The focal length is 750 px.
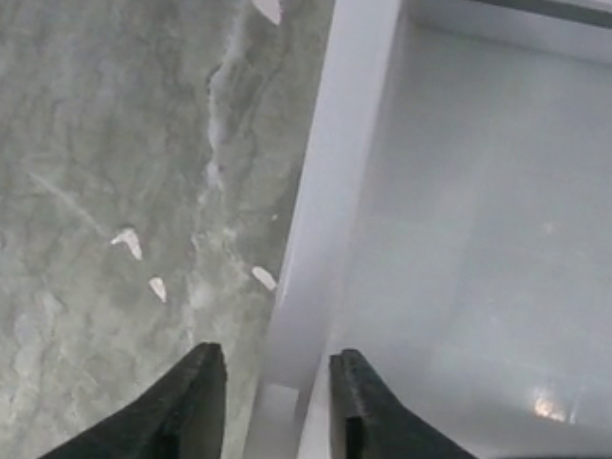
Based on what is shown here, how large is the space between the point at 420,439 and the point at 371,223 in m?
0.117

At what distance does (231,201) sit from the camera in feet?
0.694

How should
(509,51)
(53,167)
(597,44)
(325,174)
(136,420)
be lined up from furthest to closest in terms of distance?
1. (53,167)
2. (509,51)
3. (597,44)
4. (325,174)
5. (136,420)

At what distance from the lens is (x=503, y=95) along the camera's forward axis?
0.197 meters

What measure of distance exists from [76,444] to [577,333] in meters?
0.153

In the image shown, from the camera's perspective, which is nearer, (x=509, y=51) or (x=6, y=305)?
(x=509, y=51)

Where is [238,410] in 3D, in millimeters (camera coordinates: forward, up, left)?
(222, -55, 20)

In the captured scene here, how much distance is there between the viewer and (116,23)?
0.680ft

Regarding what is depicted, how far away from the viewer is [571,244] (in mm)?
202

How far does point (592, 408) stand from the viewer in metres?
0.209

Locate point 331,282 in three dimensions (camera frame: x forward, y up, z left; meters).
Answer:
(0.129, -0.009, -0.004)

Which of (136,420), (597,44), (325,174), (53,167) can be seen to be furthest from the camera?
(53,167)

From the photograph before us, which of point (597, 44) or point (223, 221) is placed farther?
point (223, 221)

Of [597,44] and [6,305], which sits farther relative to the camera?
[6,305]

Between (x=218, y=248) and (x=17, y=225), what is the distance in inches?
2.40

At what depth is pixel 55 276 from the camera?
0.222 m

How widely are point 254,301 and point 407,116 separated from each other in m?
0.068

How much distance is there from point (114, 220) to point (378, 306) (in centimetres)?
8.1

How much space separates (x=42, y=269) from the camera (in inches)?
8.74

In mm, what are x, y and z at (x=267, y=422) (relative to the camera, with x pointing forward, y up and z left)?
(134, -35, 7)

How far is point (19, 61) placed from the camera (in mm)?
212

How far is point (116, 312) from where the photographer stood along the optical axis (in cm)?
22.1

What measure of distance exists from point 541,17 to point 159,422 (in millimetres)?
118
